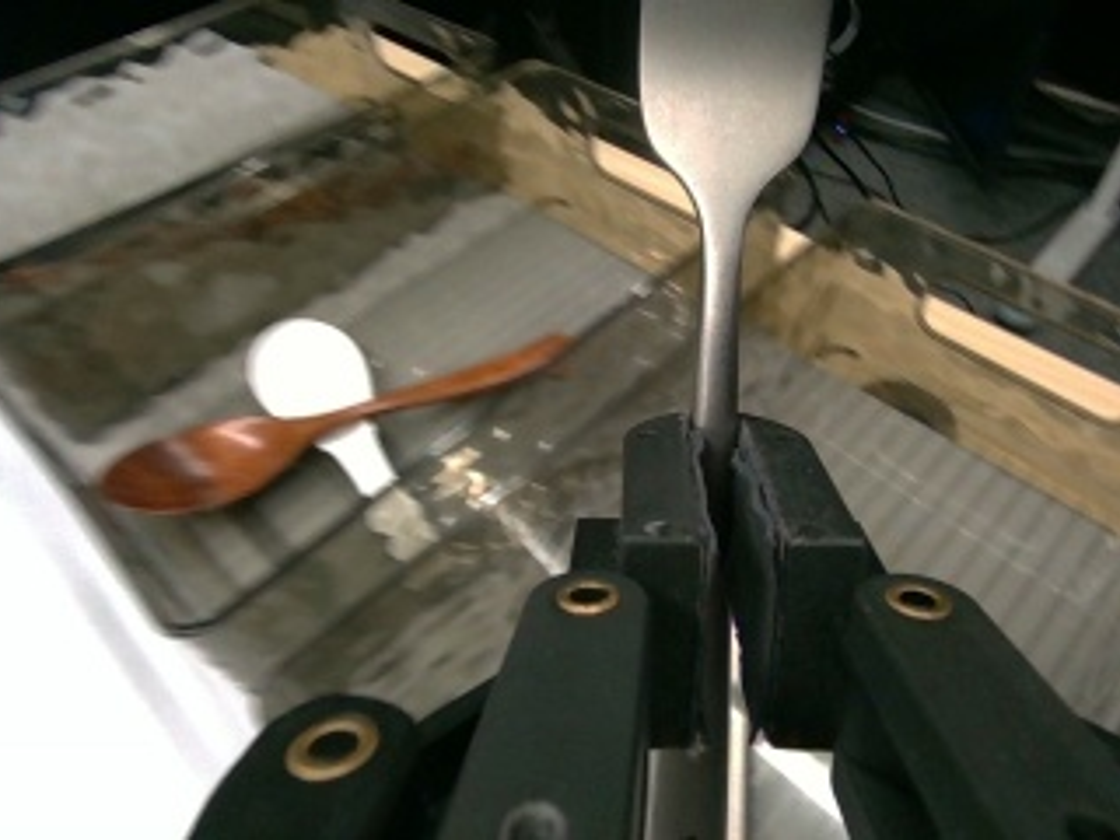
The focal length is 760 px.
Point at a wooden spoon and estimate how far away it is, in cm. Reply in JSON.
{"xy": [187, 474], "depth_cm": 27.8}
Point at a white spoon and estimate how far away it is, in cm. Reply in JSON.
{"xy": [306, 358], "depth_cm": 31.9}
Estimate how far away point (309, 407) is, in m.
0.307
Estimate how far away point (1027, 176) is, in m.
1.532
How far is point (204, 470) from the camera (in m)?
0.280
